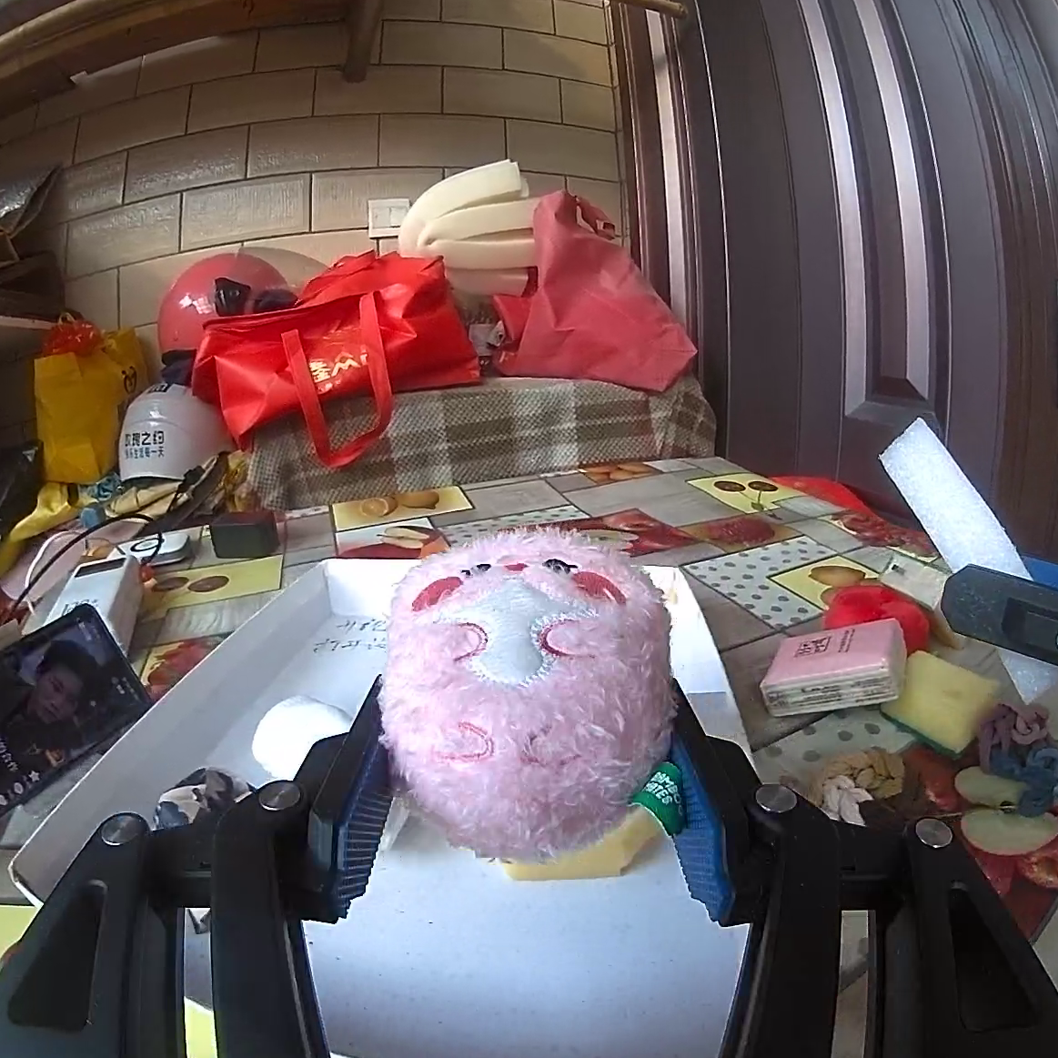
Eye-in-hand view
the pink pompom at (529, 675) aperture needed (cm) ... 5.2
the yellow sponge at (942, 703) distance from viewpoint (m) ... 0.215
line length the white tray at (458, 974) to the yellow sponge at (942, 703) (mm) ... 249
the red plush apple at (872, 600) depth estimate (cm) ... 28.5
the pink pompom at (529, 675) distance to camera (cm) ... 8.9
